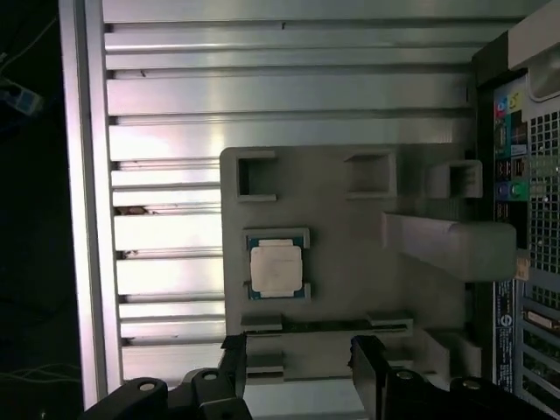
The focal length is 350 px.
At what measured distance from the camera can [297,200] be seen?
0.303 m

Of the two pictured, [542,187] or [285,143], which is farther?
[285,143]

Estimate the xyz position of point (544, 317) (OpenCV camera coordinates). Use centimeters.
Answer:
(20.2, 7.9, 26.1)

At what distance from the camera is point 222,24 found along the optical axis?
0.986 ft

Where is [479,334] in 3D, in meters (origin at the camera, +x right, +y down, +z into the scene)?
(0.179, 0.108, 0.306)

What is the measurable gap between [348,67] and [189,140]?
0.155 metres

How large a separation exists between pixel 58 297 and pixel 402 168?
119.8cm

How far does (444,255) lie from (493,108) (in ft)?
0.584

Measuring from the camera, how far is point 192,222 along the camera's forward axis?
30.8 centimetres

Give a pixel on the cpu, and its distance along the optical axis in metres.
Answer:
(276,268), 0.291 metres

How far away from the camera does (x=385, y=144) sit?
0.307 metres

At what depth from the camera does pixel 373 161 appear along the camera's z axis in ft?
0.977

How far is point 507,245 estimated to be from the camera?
168mm

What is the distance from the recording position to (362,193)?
272 millimetres

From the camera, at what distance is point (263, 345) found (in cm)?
30.9

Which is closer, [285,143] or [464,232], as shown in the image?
[464,232]

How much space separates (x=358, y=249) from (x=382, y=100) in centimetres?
13.5

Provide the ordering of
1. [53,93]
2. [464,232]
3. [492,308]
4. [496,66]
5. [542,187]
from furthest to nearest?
1. [53,93]
2. [492,308]
3. [496,66]
4. [542,187]
5. [464,232]
